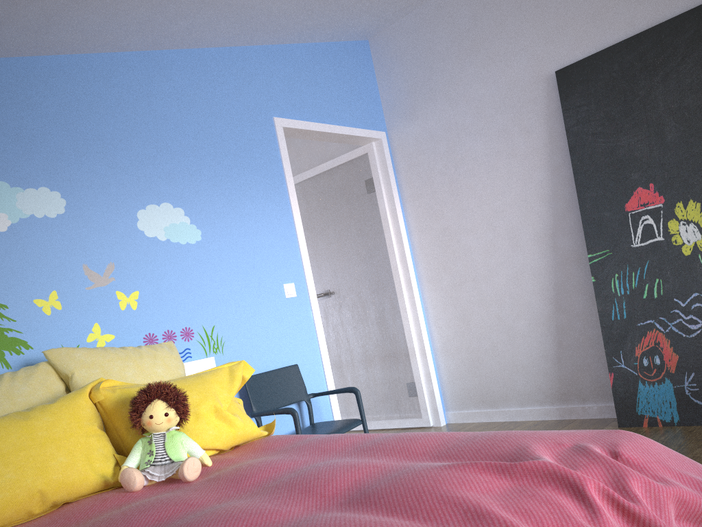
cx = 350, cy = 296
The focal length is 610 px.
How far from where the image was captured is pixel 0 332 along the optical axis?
240 cm

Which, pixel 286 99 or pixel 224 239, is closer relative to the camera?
pixel 224 239

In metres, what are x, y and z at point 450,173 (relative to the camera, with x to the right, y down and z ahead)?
(0.67, -0.82, 4.07)

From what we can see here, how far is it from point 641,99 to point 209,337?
254 cm

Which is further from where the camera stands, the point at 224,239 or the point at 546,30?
the point at 546,30

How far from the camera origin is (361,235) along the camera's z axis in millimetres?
4511

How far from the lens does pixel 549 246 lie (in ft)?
12.0

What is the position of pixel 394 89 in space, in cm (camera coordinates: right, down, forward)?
(31, -147, 431)

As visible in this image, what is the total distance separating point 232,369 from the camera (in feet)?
7.99

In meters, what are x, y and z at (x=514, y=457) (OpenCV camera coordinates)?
(0.38, 0.37, 1.40)

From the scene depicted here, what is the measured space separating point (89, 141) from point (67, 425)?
4.83 feet

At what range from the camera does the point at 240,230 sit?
131 inches

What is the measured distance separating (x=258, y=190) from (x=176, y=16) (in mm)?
978

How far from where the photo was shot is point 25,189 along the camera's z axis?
8.39 feet

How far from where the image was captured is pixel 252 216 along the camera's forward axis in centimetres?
339

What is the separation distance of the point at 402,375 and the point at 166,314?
6.57 ft

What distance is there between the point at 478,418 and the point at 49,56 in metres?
3.24

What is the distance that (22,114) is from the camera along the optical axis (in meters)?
2.60

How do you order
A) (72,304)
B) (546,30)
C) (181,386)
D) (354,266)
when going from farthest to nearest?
1. (354,266)
2. (546,30)
3. (72,304)
4. (181,386)

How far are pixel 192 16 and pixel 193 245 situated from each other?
1090 millimetres

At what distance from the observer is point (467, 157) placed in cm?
397

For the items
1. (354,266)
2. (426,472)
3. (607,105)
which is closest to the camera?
(426,472)
